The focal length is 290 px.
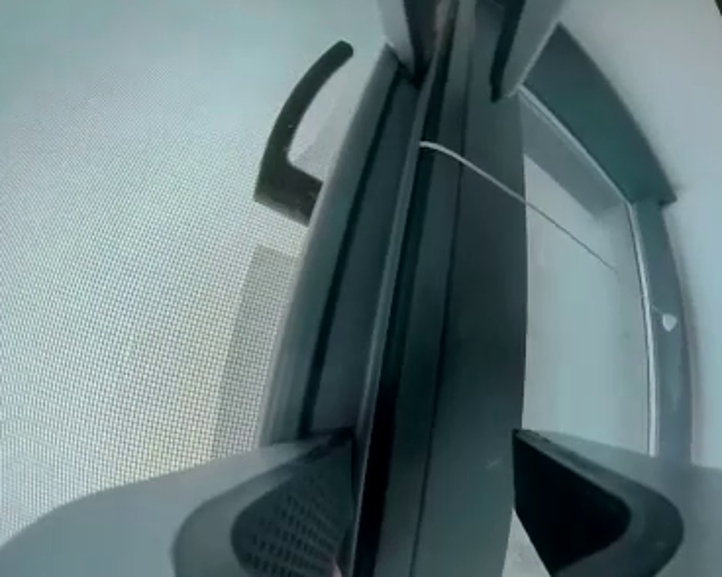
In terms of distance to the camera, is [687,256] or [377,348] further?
[687,256]

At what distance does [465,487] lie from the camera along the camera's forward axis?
0.327ft

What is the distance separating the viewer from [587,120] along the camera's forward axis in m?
0.404

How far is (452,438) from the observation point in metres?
0.102

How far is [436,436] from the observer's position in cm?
9.9

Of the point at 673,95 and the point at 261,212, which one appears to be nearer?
the point at 261,212

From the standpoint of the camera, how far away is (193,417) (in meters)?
0.146

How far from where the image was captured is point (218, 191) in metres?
0.175

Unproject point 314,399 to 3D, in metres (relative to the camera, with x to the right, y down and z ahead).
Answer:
(-0.015, 0.035, 0.092)

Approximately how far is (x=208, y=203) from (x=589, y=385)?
1.685 feet

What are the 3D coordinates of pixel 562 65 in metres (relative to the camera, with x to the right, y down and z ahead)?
(0.305, -0.376, 0.346)

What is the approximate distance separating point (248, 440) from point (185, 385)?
44mm

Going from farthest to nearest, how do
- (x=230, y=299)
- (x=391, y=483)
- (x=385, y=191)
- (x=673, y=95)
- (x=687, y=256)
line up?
(x=687, y=256) > (x=673, y=95) > (x=230, y=299) > (x=385, y=191) > (x=391, y=483)

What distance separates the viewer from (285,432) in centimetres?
8.5

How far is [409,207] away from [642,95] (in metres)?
0.609

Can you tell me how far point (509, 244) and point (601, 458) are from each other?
0.106 meters

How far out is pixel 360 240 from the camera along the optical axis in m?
0.108

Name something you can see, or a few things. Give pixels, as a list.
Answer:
- thin cord (536,209)
